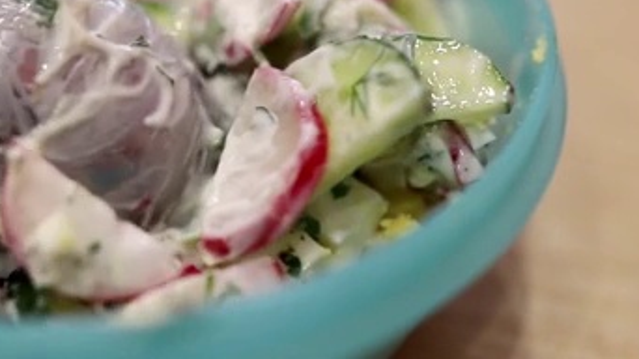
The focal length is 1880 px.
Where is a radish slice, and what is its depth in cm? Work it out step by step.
Location: (264, 169)
Endpoints: (228, 258), (296, 81)
Apparent size = √((296 − 228)² + (258 − 81)²) = 190 px
Real size ≈ 2.9 cm
Distance = focal length × real size ÷ apparent size = 1880 × 2.9 ÷ 190 = 28.7 cm
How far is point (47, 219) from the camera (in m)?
0.28
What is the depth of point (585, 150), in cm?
37.0
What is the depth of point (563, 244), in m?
0.35
